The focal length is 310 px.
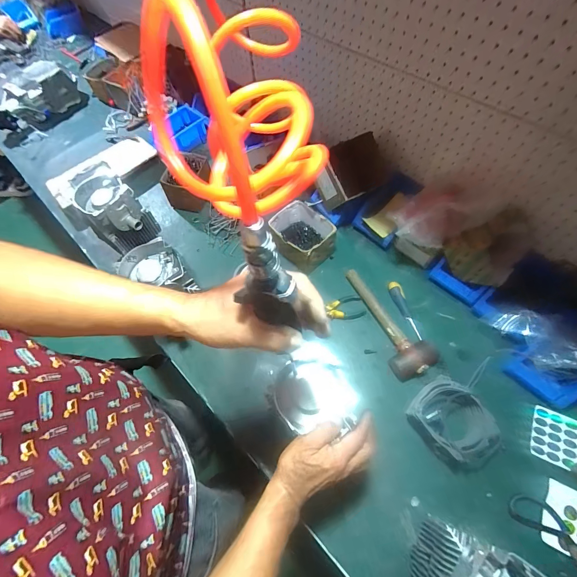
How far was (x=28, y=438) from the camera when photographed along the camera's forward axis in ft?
0.689

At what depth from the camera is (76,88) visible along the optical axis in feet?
3.851

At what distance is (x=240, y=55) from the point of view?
0.402 metres

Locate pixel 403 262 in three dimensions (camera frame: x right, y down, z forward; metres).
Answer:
(0.303, -0.069, 0.807)

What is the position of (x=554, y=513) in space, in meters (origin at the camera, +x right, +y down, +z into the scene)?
(0.471, 0.398, 0.542)

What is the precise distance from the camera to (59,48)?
1.338m

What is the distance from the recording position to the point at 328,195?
0.806 meters

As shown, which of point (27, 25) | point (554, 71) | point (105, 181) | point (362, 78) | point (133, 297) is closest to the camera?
point (133, 297)

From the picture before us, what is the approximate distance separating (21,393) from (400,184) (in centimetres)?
81.9

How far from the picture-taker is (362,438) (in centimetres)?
42.9

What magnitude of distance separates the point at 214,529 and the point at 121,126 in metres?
1.280

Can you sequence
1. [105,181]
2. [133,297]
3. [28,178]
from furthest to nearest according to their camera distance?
[28,178]
[105,181]
[133,297]

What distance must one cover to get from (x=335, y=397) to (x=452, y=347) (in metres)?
0.341

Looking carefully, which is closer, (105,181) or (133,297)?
(133,297)

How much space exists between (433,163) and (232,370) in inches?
27.37

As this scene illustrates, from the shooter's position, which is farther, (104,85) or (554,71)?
(104,85)

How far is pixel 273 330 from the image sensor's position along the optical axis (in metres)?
0.282

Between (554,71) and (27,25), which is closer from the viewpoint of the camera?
(554,71)

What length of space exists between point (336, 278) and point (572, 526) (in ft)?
2.076

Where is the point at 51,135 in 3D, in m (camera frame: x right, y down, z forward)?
(-0.863, -0.557, 1.116)

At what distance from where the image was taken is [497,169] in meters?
0.651

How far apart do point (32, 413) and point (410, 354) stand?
61.9cm

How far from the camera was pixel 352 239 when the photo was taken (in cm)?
84.5
